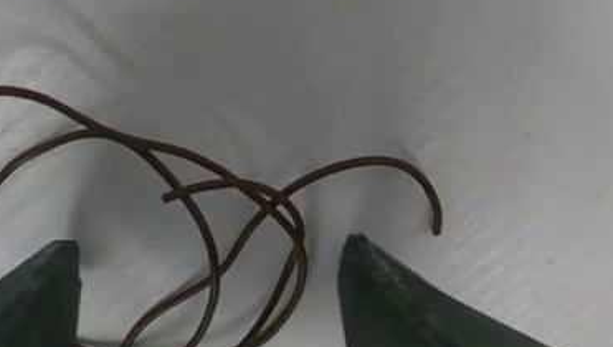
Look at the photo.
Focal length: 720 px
What is the true 3D distance from the spot at pixel 491,157 to the spot at pixel 364,22? Round it.
About 4 cm

How far into the scene is the spot at pixel 136,65, counting from the camera? Round it.
About 14 cm

How far from the spot at pixel 42,314 is the spot at pixel 524,213? Round it.
About 10 cm

Find the distance between the spot at pixel 524,213 and the camera. Round it.
About 16 cm

Find the real distance, not the image one, between the spot at pixel 136,65 and the spot at pixel 232,185. Round it.
About 3 cm

The spot at pixel 42,314 or the spot at pixel 600,75, which one's closer?
The spot at pixel 42,314

From this vantage point, how far off is the spot at pixel 491,157? Round it.
About 15 cm

Tell me the distance from the camera to the spot at pixel 232,185. Round it.
About 15 cm

